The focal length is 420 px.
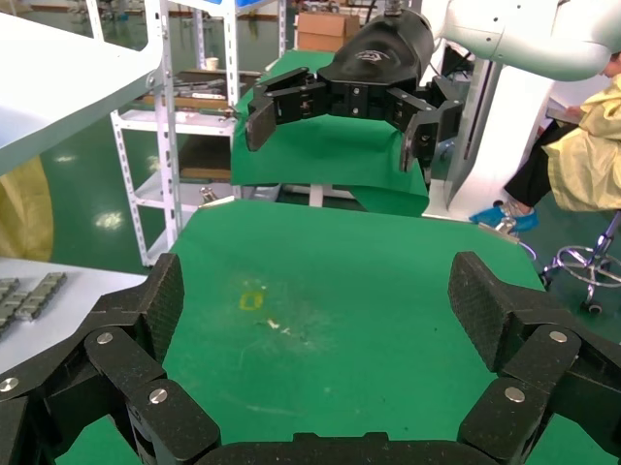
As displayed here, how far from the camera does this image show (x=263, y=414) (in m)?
0.566

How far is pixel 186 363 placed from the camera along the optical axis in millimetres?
621

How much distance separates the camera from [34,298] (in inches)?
39.05

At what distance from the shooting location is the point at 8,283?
3.400 feet

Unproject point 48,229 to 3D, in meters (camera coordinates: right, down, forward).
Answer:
(-0.770, -0.010, 1.187)

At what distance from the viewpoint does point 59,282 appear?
1066mm

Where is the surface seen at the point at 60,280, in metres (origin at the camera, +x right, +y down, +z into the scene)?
(-0.661, 0.127, 1.072)

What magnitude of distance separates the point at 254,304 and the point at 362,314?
0.627 ft

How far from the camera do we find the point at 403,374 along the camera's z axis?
0.646 metres

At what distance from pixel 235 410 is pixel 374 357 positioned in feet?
0.757

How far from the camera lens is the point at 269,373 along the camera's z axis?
62.4 centimetres

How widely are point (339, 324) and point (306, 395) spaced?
0.519ft

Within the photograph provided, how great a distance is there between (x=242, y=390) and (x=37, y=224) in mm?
911

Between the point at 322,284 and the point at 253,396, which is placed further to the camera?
the point at 322,284

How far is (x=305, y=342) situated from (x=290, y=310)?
75 millimetres

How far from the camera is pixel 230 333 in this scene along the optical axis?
682 mm

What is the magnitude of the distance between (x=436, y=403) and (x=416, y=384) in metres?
0.038

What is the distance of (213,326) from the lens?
0.689 m

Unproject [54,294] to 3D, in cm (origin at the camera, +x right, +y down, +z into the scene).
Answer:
(-66.4, 16.0, 105.0)
